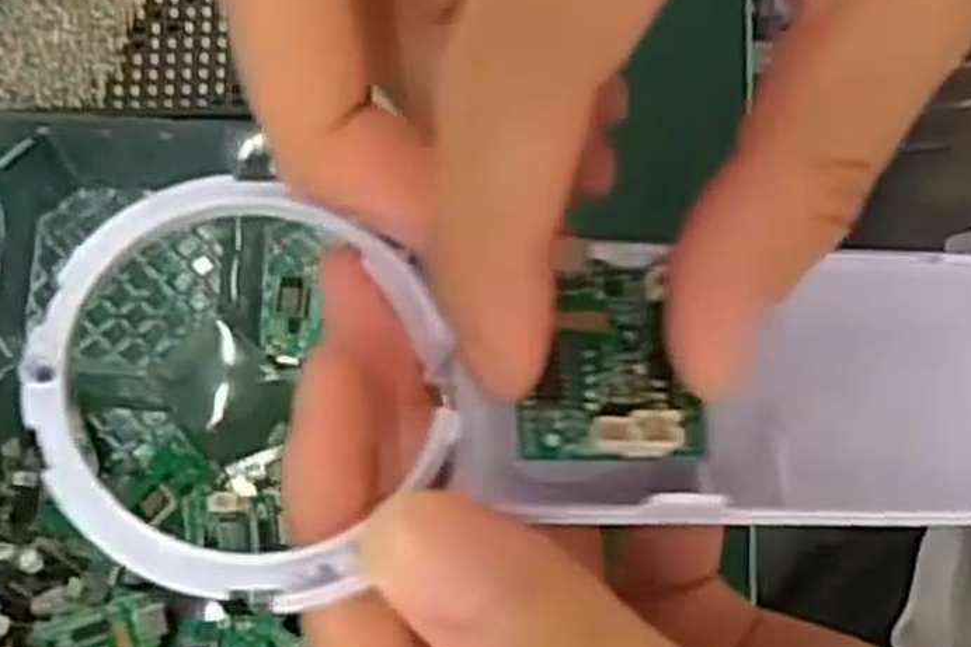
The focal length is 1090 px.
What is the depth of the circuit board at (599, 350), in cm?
15.5
